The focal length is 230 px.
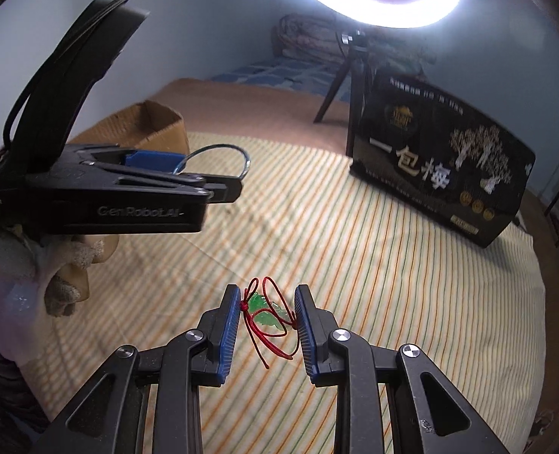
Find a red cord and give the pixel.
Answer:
(270, 345)

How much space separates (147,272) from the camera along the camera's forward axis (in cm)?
19.9

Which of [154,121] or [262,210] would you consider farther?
[154,121]

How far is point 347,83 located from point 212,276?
763 millimetres

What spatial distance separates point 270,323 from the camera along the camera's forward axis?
6.93 inches

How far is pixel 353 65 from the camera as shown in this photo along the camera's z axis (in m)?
0.276

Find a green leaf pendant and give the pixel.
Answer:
[261, 304]

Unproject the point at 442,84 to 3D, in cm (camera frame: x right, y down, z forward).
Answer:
(20.9, -18.0, 20.0)

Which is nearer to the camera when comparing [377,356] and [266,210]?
[377,356]

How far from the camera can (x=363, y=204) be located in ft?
0.871

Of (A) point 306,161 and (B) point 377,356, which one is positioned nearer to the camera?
(B) point 377,356

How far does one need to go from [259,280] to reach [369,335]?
10.7 cm

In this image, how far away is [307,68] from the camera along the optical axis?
0.784m

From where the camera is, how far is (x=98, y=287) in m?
0.183

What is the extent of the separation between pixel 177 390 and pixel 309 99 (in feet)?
1.849

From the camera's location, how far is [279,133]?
372 mm

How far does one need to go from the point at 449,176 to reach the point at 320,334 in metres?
0.257

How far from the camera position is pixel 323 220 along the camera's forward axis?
0.812ft

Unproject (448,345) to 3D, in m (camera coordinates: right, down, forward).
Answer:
(0.164, 0.111, 0.158)
